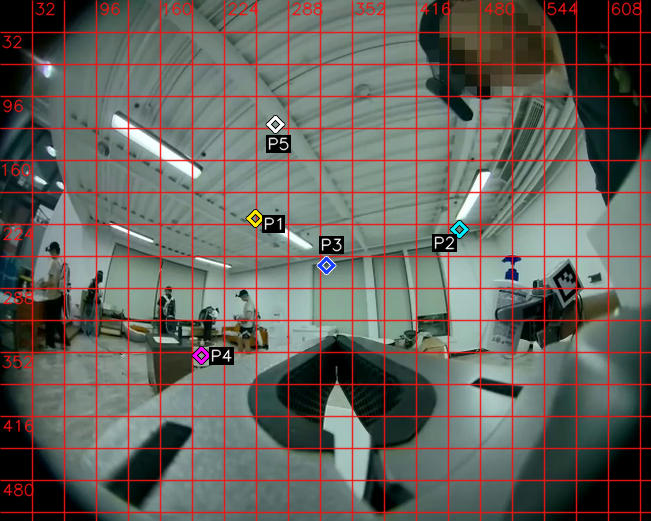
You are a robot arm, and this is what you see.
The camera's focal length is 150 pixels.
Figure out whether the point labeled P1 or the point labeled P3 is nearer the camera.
The point labeled P1
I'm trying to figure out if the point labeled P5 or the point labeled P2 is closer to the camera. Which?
The point labeled P5
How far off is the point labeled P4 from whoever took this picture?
2.2 m
